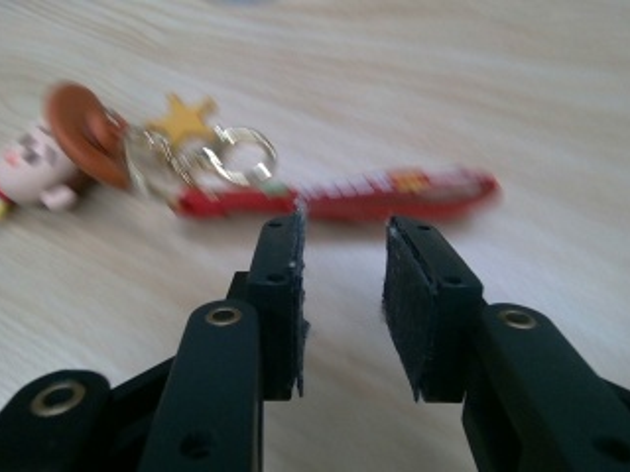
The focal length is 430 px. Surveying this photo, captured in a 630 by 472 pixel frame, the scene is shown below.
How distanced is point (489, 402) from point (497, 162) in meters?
0.119

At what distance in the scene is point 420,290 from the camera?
0.265 ft

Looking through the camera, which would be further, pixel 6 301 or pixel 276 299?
pixel 6 301

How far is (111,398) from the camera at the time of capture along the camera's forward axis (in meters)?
0.059

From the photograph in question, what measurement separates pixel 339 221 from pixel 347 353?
47 millimetres

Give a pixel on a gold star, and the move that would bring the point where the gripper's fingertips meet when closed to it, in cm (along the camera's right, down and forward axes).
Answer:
[182,120], offset (-6.2, -5.4, 6.3)

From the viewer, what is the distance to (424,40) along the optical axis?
0.637ft

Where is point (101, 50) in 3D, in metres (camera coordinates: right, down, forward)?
(-0.099, -0.086, 0.195)

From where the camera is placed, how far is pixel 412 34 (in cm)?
19.6

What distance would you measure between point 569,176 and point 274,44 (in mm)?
136

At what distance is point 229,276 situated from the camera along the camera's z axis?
0.483ft

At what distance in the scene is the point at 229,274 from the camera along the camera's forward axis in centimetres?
14.8

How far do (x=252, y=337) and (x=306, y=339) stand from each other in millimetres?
74

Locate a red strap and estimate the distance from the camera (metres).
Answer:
(357,193), 0.152 metres

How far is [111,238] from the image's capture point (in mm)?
154

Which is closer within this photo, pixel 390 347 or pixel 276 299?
pixel 276 299

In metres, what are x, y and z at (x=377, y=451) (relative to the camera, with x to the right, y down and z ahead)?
(0.018, 0.063, 0.124)

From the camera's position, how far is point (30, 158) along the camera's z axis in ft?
0.491
